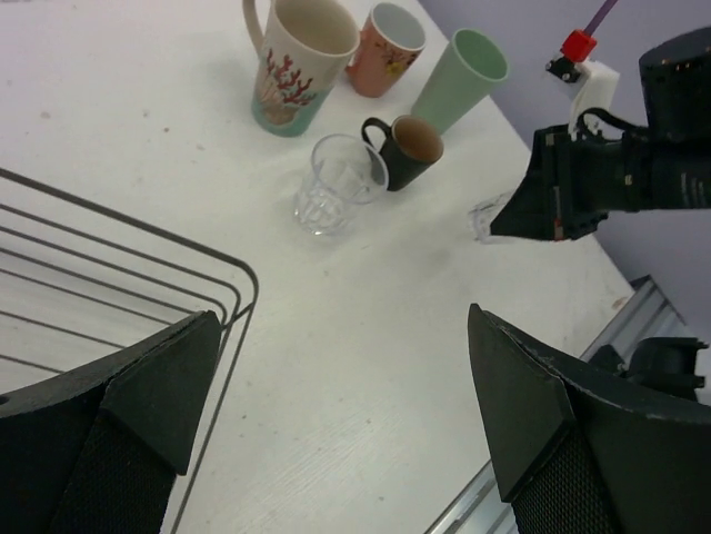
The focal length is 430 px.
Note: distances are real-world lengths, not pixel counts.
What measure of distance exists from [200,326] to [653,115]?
0.319m

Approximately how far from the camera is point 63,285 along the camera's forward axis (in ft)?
1.198

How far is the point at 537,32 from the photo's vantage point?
697 mm

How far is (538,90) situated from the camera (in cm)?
73.2

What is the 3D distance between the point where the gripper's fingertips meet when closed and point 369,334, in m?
0.324

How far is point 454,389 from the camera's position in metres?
0.487

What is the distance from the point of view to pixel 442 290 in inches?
21.02

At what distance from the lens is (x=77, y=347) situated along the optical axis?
1.155 feet

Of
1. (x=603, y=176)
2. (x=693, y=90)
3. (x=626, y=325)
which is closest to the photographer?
(x=693, y=90)

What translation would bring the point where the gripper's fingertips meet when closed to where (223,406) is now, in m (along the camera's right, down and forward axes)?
(-0.114, 0.096, 0.232)

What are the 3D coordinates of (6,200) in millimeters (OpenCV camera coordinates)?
(-310, -60, 372)

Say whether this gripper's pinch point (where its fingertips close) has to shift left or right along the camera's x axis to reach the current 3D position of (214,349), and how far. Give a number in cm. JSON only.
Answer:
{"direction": "left", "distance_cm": 4.2}

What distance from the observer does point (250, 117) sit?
0.514 meters

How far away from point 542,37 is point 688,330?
53.7 cm

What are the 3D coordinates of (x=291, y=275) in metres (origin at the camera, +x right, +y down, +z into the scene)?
(-0.075, 0.005, 0.458)

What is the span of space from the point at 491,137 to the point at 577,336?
33.5 centimetres

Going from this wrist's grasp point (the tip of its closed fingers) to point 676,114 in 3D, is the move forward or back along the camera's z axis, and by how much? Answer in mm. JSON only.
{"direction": "forward", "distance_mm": 133}

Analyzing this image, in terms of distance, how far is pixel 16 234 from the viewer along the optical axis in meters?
0.361

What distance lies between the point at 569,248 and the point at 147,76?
0.622 metres

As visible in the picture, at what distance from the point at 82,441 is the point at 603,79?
1.328ft

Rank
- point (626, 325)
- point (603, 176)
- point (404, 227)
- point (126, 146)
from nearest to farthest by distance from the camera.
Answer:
point (603, 176)
point (126, 146)
point (404, 227)
point (626, 325)

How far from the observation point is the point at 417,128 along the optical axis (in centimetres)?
52.2

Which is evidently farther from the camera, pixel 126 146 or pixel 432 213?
pixel 432 213

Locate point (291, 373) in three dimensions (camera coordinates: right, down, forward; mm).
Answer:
(-68, 99, 417)

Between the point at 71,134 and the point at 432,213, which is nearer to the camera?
the point at 71,134

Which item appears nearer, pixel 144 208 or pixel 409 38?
pixel 144 208

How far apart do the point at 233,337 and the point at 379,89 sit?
395 millimetres
